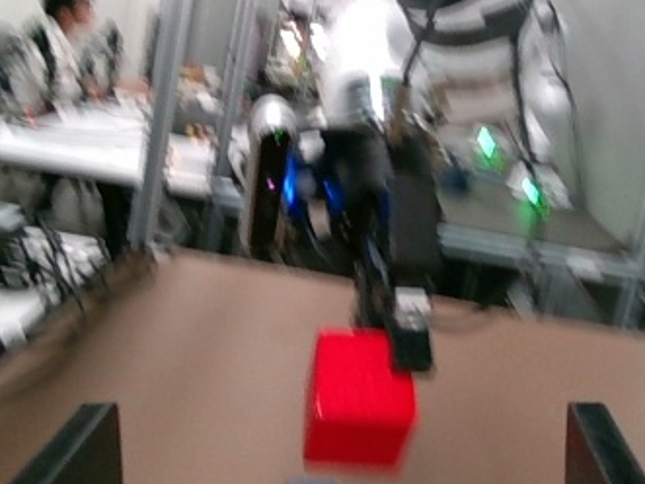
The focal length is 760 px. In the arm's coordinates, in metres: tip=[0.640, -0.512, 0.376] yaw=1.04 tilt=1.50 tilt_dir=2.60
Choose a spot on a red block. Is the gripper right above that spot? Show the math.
Red block: at (359, 404)
Going straight down, the gripper lands: below the image
Offset right in the image ≈ 0.015 m
Offset up in the image ≈ 0.263 m
Image right, in the arm's axes = (cos(yaw), sin(yaw)) = (cos(1.04), sin(1.04)) = (0.506, 0.862)
Image up, in the arm's axes = (-sin(yaw), cos(yaw)) = (-0.862, 0.506)
Move = offset right * image right + offset up * image up = 0.015 * (0.506, 0.862) + 0.263 * (-0.862, 0.506) = (-0.219, 0.146) m
Goal = tip + move = (0.640, -0.512) + (-0.219, 0.146) = (0.421, -0.366) m
Length of the move = sqrt((-0.219)^2 + 0.146^2) = 0.263 m
Lined up (within 0.02 m)? 0.263 >= 0.02, so no
